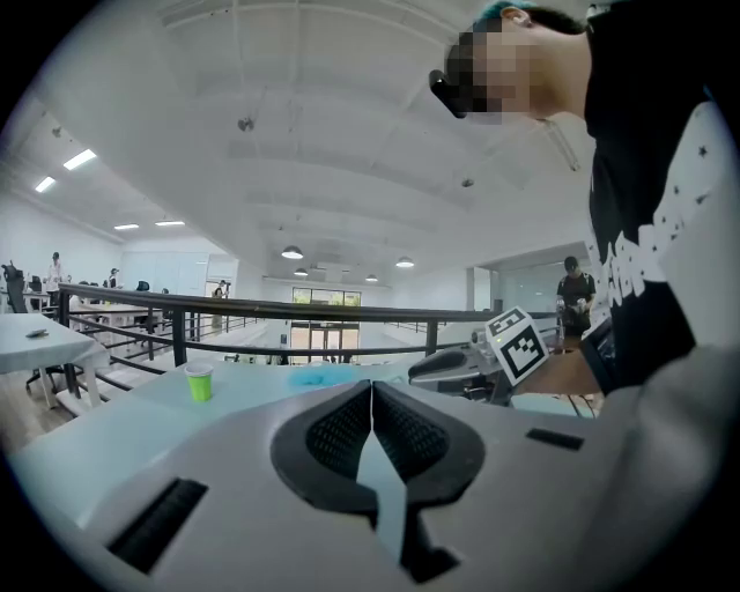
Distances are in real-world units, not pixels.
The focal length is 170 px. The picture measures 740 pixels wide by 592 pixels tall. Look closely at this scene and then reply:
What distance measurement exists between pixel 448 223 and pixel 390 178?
2580mm

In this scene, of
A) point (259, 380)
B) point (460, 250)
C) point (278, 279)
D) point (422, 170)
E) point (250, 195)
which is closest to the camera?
point (259, 380)

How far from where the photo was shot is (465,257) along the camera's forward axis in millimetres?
4377

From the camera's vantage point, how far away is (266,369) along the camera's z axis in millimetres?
609

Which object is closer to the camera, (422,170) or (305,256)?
(422,170)

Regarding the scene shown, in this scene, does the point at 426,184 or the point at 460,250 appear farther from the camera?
the point at 460,250

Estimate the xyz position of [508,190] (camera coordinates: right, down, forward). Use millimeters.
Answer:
(3135, -2403, 2950)

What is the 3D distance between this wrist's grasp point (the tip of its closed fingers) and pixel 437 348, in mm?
1095

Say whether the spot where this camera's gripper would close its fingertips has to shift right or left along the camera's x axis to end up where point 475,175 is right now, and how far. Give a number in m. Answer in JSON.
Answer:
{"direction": "right", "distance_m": 2.174}

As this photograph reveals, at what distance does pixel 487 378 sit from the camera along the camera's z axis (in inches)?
7.90

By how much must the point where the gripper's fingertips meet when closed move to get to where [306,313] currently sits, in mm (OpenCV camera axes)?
(-287, 24, 661)

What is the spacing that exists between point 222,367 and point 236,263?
5.091m

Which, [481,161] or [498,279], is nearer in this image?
[481,161]

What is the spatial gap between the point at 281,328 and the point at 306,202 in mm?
5161

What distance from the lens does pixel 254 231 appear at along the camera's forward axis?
4.802 m

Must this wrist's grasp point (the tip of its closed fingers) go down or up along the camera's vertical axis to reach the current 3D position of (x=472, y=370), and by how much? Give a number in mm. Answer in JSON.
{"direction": "down", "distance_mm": 49}

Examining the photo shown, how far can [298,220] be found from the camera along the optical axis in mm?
4763

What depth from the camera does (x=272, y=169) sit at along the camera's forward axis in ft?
9.457

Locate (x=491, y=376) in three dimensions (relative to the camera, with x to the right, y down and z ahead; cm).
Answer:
(16.6, 10.7, 19.5)

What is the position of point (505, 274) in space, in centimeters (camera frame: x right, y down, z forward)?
(455.9, -74.5, 492.5)

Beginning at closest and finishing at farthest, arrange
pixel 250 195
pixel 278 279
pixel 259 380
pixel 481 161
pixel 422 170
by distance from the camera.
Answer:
pixel 259 380
pixel 481 161
pixel 422 170
pixel 250 195
pixel 278 279

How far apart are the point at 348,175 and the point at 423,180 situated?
1.609 m

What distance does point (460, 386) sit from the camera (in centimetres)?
21.6

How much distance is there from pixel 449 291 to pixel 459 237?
1.628 meters

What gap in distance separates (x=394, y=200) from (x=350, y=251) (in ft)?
8.334

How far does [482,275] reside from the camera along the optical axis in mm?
5112

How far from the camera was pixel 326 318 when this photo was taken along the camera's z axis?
80.3 centimetres
